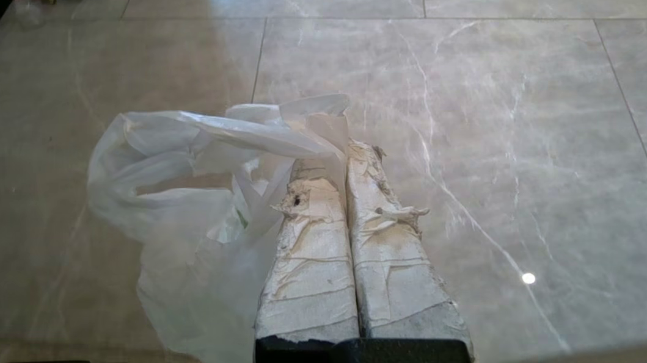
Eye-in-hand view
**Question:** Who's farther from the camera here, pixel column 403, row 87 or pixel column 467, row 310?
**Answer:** Pixel column 403, row 87 is the farther one.

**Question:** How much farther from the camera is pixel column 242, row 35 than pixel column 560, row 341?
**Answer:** Approximately 34.5 centimetres.

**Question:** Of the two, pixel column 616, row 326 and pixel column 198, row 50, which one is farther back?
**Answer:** Pixel column 198, row 50, by depth.

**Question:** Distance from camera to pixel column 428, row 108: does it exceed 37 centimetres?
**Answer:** Yes.

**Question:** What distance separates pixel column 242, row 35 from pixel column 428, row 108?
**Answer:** About 50.6 centimetres.

